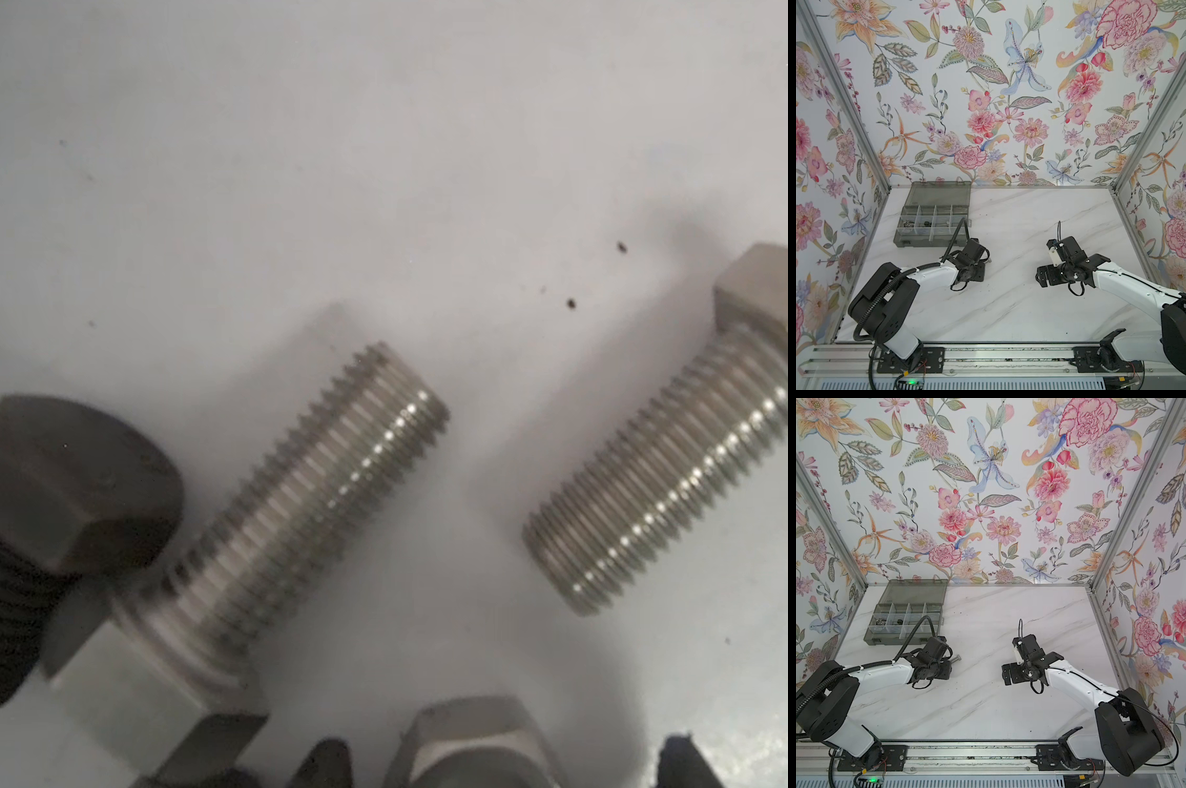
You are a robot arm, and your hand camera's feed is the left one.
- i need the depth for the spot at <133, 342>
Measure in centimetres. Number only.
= 10
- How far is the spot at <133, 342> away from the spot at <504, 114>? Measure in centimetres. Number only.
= 6
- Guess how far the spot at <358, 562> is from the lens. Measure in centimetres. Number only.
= 10
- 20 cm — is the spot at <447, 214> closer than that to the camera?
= Yes
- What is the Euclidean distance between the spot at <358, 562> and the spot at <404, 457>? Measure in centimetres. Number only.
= 2
